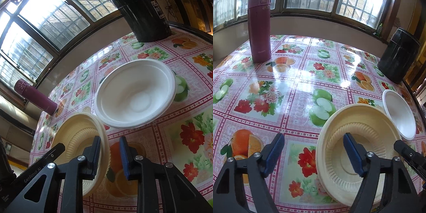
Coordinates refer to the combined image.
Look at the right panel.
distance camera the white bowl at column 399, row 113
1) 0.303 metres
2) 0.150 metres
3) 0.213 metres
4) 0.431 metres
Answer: 3
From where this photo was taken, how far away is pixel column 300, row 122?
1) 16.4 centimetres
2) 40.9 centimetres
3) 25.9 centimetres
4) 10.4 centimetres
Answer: 1
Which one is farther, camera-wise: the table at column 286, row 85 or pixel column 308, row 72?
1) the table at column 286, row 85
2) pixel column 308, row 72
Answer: 2
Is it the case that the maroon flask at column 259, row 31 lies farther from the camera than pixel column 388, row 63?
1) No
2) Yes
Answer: 1
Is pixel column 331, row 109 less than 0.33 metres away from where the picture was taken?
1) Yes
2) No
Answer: 1
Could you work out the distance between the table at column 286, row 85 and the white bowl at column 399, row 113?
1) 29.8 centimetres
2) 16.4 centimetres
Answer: 1
